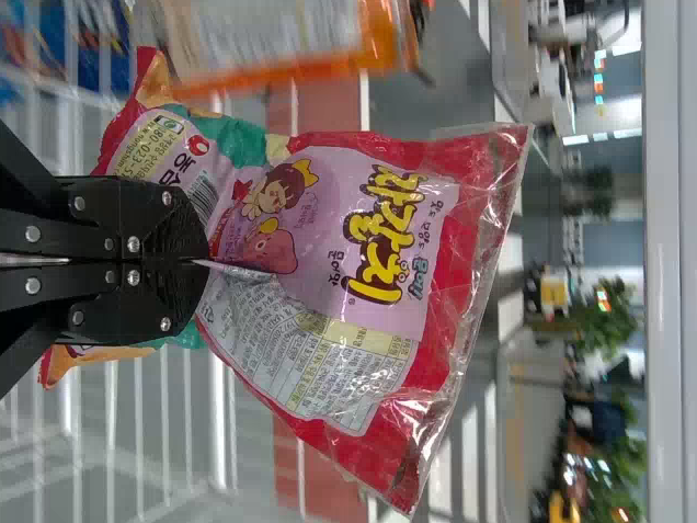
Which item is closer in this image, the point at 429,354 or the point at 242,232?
the point at 429,354

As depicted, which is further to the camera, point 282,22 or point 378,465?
point 282,22

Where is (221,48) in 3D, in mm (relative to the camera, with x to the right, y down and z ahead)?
(-90, -152, 305)

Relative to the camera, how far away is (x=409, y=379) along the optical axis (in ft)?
0.397

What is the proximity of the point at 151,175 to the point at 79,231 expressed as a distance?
0.059 metres

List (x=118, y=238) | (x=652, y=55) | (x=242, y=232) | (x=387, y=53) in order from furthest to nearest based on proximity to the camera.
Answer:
(x=387, y=53) → (x=652, y=55) → (x=242, y=232) → (x=118, y=238)

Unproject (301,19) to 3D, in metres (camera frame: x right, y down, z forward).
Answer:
(-0.031, -0.164, 0.289)

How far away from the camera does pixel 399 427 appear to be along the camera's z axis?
11.9 centimetres

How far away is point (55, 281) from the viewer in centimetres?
9.9

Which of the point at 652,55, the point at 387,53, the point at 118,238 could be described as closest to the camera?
the point at 118,238

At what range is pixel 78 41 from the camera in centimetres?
36.6

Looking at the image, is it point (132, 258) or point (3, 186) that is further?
point (132, 258)

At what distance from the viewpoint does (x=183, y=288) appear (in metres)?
0.141

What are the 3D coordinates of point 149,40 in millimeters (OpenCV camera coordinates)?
(-147, -164, 316)

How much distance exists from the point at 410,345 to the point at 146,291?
0.078 meters

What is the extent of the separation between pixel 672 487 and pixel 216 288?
0.829 ft

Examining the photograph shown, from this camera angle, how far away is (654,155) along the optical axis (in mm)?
227

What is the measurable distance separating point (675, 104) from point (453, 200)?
182mm

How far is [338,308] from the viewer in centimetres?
12.1

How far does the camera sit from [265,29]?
296mm

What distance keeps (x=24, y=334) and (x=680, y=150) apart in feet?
0.937

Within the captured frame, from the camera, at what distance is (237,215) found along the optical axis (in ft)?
0.515

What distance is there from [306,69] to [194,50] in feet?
0.271
